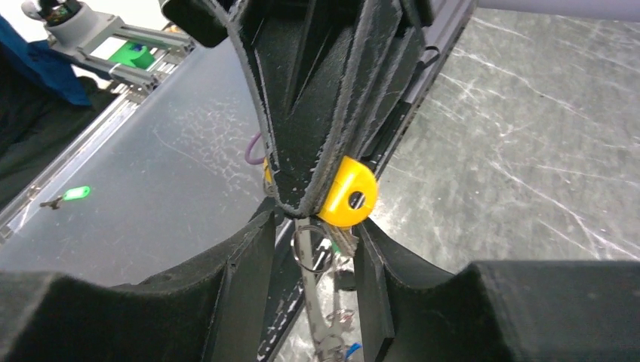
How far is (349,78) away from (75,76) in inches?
40.13

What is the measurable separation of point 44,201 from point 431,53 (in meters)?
0.709

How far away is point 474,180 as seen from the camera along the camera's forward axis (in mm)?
402

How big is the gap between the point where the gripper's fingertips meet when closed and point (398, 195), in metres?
0.284

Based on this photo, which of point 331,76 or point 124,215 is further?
point 124,215

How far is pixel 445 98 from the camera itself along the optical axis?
0.480 meters

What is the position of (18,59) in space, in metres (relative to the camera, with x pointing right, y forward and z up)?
(-0.688, 0.727, 0.269)

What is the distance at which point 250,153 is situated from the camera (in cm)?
51.1

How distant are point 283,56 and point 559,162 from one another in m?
0.396

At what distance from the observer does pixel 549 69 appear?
0.463 meters

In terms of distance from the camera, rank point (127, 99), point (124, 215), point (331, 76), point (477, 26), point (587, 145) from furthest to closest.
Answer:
point (127, 99) → point (477, 26) → point (124, 215) → point (587, 145) → point (331, 76)

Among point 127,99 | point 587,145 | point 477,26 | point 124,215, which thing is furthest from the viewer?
point 127,99

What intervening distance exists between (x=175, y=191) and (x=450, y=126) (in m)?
0.420

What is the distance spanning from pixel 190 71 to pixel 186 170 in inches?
10.20

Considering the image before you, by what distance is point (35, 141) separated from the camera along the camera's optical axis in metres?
0.771

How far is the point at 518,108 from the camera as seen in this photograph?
441 millimetres

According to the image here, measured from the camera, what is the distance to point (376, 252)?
9.5 cm

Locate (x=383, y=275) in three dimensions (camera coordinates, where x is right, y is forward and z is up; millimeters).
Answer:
(14, 77, -23)

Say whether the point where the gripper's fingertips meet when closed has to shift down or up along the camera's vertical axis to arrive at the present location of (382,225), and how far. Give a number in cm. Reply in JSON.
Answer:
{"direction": "down", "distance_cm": 3.8}

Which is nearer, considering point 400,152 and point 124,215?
point 400,152

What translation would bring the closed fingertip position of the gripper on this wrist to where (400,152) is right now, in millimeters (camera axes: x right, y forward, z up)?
(108, 299, 55)

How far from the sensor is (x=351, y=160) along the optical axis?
11.0 centimetres

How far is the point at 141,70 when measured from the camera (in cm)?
68.7

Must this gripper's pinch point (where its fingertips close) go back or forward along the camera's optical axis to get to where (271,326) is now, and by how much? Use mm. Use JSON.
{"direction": "forward", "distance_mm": 219}

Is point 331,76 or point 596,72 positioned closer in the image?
point 331,76

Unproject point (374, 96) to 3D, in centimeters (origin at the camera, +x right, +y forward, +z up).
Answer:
(1.8, 11.8, 3.0)

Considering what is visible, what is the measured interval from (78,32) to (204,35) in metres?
0.802
